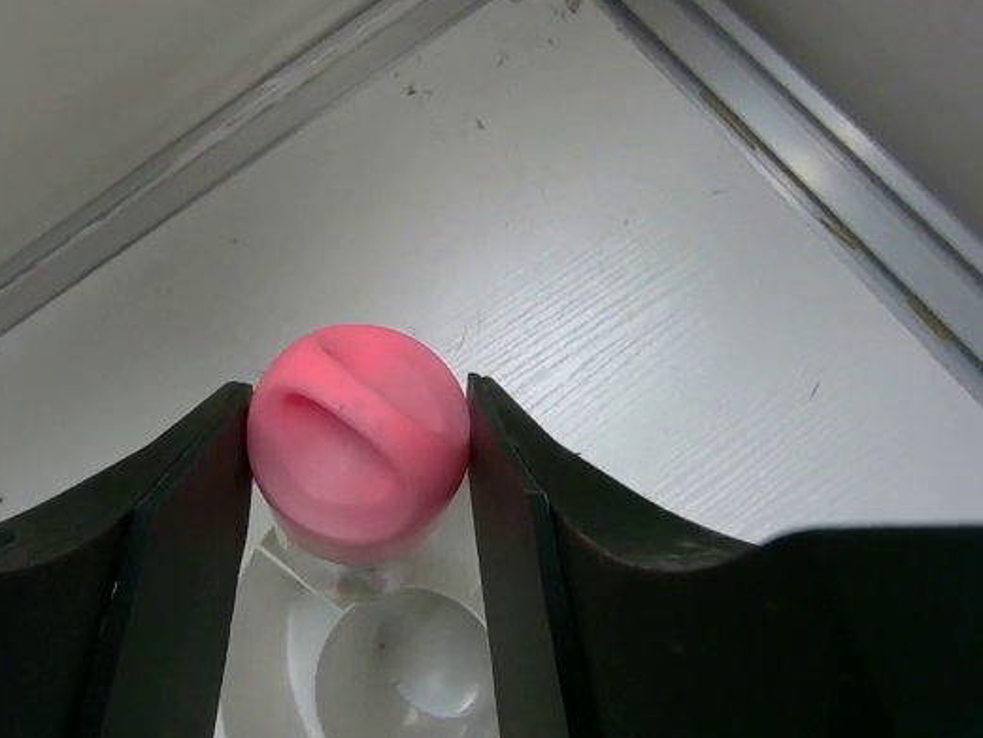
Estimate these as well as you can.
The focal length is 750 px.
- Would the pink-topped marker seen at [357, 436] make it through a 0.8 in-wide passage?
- nope
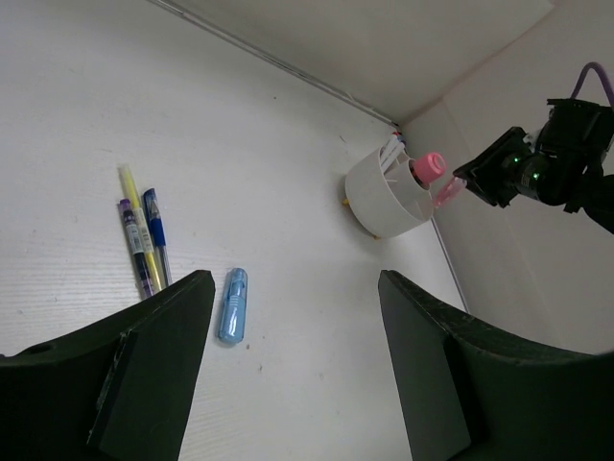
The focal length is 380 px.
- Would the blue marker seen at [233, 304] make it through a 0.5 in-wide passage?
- nope
